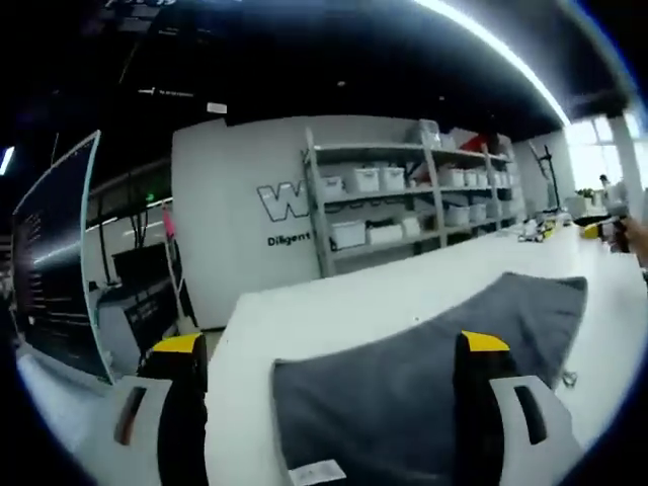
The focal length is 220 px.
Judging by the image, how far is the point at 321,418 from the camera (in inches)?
8.46

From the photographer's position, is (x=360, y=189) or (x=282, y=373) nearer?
(x=282, y=373)

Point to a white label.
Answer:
[316, 474]

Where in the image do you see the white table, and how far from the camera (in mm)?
(334, 304), 663 mm

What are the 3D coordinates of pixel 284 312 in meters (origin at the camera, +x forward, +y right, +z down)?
(0.656, -0.139, 0.223)

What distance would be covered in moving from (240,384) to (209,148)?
265.4 centimetres

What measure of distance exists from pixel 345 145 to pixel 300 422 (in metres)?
2.268

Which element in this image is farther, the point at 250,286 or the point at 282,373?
the point at 250,286

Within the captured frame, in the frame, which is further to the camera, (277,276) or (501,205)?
(501,205)

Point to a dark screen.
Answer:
(56, 264)

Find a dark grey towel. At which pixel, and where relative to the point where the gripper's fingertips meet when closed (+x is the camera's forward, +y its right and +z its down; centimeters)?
[405, 375], offset (15.0, 12.4, 15.6)

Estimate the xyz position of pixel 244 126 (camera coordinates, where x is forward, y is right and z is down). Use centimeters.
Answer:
(236.8, -108.1, -151.6)

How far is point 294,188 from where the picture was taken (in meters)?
2.590

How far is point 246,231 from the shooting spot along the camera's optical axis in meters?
2.423

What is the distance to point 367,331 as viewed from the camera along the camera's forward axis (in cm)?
44.6

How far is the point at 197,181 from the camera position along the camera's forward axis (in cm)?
212.6

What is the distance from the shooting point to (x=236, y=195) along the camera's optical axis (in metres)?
2.375

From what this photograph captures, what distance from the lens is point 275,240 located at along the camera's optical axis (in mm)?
2534

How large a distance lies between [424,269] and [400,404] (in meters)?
0.704

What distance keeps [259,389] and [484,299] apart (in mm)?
545

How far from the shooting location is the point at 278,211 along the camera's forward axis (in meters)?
2.543
